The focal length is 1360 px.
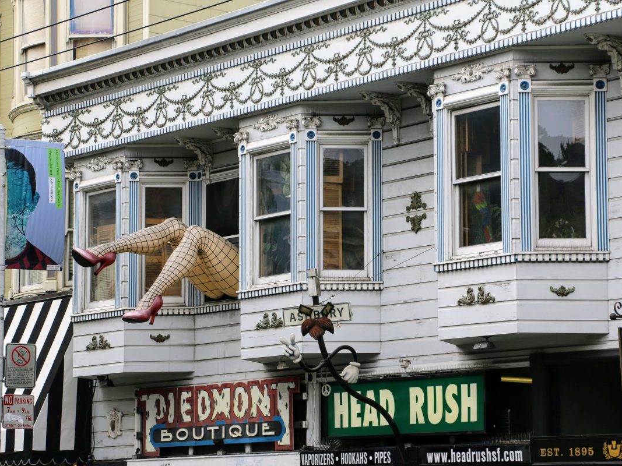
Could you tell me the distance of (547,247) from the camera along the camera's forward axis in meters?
16.8

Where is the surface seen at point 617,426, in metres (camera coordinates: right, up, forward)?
(3.86, -2.43, 17.10)

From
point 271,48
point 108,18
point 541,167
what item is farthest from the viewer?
point 108,18

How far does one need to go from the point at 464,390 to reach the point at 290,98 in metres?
5.06

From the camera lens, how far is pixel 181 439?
72.8 ft

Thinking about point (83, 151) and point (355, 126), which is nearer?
point (355, 126)

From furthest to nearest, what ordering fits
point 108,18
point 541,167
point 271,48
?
1. point 108,18
2. point 271,48
3. point 541,167

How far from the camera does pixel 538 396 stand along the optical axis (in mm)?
17235

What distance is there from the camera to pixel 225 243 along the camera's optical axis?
851 inches

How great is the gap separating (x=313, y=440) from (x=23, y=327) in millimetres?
7612

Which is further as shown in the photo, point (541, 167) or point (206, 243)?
point (206, 243)

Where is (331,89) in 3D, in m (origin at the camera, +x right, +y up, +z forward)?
(0.30, 2.04, 19.31)

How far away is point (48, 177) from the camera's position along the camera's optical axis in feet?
72.8

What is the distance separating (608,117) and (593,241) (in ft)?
5.11

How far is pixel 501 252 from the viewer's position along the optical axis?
1700cm

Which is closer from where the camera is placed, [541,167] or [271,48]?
[541,167]

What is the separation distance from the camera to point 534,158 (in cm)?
1689

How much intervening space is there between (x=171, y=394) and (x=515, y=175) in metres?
8.15

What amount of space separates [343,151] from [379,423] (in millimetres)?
3960

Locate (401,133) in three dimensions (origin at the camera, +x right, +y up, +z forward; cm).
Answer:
(131, 144, 1954)

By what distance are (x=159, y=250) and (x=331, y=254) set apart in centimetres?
419

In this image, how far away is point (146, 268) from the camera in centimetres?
2261

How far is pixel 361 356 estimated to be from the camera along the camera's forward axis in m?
19.5
